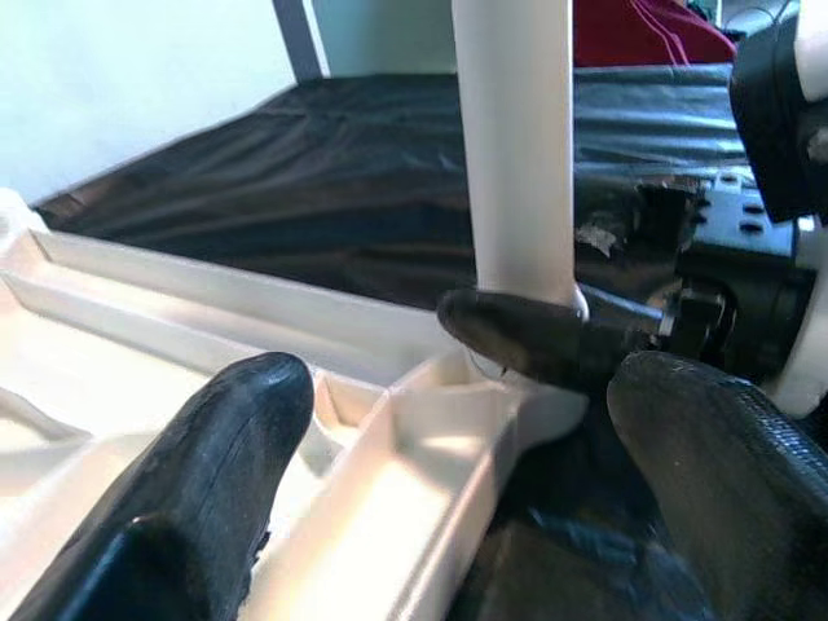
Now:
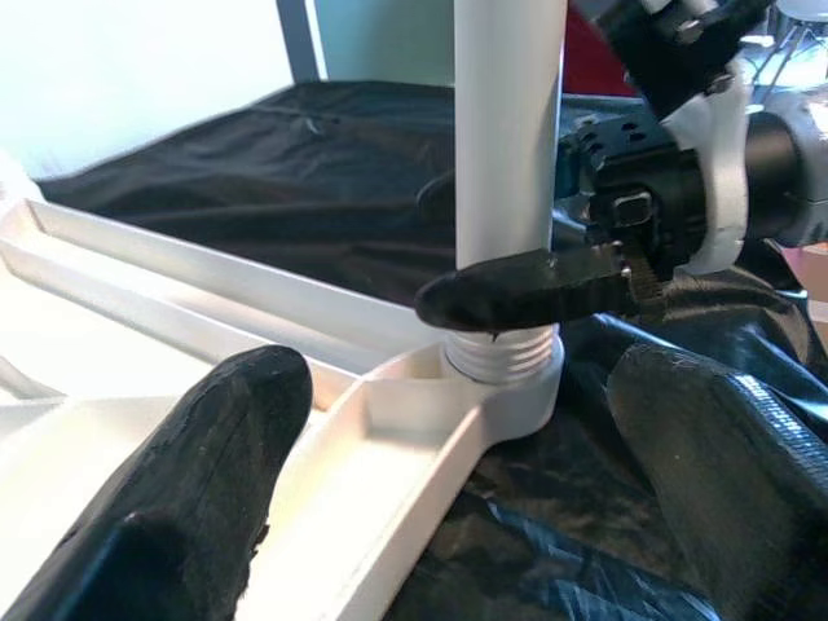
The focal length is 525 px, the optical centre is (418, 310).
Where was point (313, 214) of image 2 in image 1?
[325, 217]
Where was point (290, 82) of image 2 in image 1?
[292, 81]
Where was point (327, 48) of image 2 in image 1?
[328, 44]
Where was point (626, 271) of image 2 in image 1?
moved
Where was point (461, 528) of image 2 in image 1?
[504, 538]
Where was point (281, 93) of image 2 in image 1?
[284, 94]
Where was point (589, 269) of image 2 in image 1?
moved
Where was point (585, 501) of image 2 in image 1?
[631, 500]
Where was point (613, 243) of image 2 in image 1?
moved
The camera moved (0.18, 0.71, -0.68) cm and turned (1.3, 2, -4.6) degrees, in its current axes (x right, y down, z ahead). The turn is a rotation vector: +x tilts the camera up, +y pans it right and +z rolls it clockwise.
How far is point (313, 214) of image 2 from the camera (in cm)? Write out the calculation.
In image 1: (325, 217)
Lens distortion: small
Without the rotation = (325, 217) rotated by (-1.3, -2, 4.6) degrees = (314, 221)
Disparity in y = 221 - 214 = 7 px, too small to triangulate
Depth by eye ~ 41.9 cm
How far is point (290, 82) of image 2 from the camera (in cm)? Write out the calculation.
In image 1: (292, 81)
Lens distortion: small
Without the rotation = (292, 81) rotated by (-1.3, -2, 4.6) degrees = (292, 83)
Disparity in x = 292 - 290 = 2 px, too small to triangulate
Depth by eye ~ 85.9 cm
